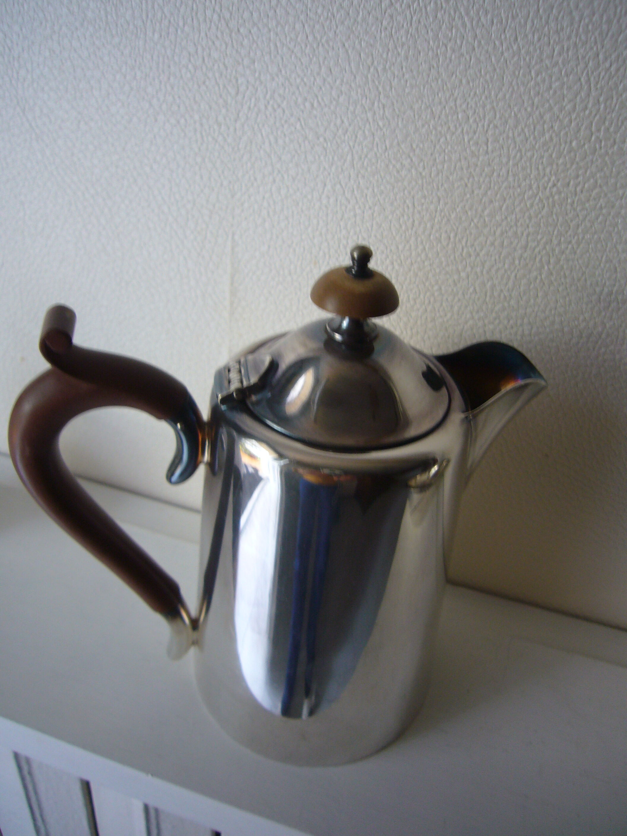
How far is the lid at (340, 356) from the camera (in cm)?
20.2
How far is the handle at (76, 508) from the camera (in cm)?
23.8
